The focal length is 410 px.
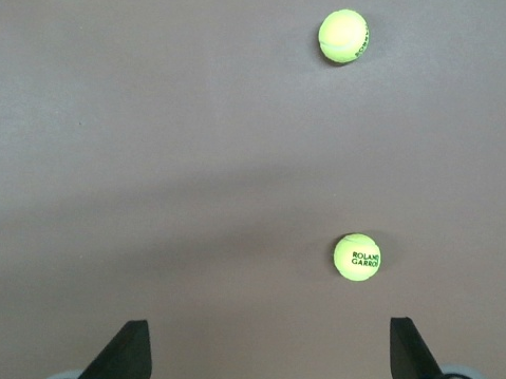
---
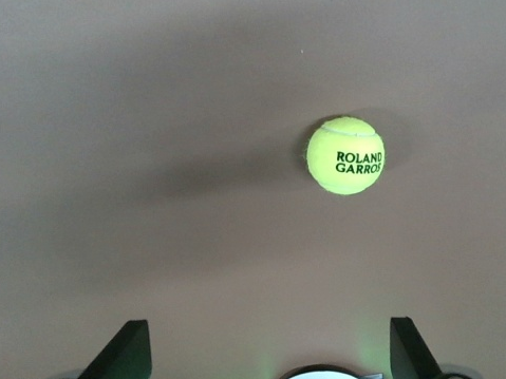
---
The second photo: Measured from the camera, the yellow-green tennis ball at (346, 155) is 0.332 m away.
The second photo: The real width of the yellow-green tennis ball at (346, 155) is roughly 0.067 m.
